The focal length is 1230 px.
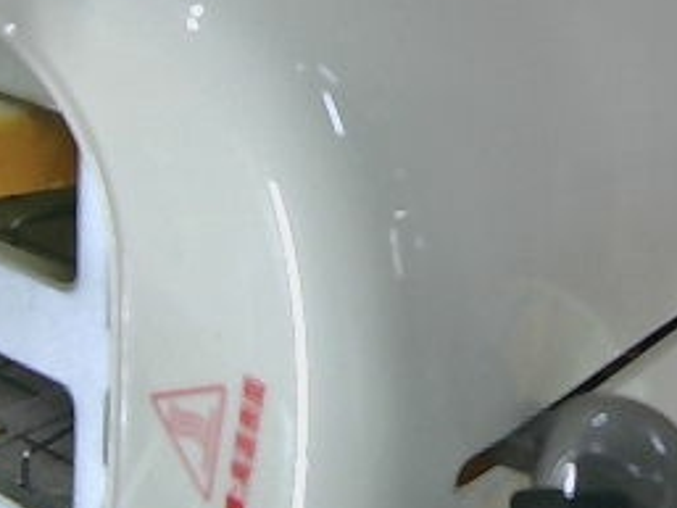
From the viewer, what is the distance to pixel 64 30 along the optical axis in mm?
161

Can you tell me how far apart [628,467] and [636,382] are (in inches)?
1.58

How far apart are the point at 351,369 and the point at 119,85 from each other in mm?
47

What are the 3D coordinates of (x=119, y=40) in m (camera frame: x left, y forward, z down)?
(0.027, 0.155, -0.027)

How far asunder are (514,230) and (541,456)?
0.099 ft

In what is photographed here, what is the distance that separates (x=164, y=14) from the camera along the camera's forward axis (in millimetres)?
150

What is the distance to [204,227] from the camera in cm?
15.3

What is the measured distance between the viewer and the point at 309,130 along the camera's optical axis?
0.14m

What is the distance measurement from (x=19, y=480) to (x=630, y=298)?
106 mm

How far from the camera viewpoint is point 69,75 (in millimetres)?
162

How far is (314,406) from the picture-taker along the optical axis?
149 mm

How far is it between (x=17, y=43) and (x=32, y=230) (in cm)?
4.6

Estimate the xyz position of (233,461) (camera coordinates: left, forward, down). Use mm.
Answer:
(13, 162, 26)

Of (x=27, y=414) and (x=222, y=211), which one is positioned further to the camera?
(x=27, y=414)

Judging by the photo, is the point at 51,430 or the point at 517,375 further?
the point at 51,430

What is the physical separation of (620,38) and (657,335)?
50 millimetres

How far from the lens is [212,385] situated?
6.32 inches

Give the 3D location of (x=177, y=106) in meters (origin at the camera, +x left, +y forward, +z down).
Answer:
(0.019, 0.151, -0.018)

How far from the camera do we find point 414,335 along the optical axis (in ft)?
0.48

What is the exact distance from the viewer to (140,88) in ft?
0.51
